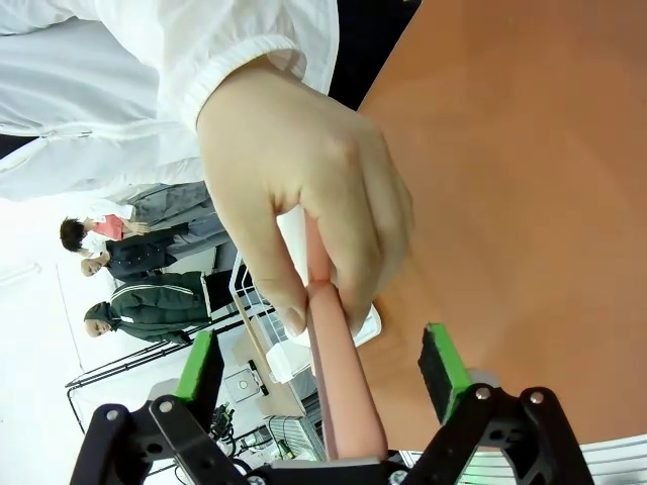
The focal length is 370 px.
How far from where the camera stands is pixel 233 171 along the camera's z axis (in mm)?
183

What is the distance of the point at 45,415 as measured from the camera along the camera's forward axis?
11.596 ft

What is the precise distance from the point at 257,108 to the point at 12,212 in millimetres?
5445

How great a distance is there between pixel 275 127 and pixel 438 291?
427mm

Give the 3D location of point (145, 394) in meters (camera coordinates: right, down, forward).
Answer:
(-1.591, 1.292, 2.806)

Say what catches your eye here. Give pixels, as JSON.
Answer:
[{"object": "handle", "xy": [339, 384]}]

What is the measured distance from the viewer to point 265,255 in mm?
189

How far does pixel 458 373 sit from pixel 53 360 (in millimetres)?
5620

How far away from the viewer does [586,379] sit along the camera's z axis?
34.2cm

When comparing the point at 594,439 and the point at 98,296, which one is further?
the point at 98,296

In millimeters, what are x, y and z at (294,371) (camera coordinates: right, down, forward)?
(-65, 267, 769)

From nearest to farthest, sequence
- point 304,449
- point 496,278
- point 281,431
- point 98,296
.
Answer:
point 496,278, point 304,449, point 281,431, point 98,296

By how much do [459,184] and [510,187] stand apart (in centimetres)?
7.5

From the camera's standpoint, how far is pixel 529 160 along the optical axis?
35.1 centimetres

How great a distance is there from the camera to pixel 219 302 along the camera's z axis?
252.5 centimetres

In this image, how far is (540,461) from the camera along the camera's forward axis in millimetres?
74

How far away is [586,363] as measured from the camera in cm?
34.0

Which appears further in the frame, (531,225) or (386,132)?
(386,132)
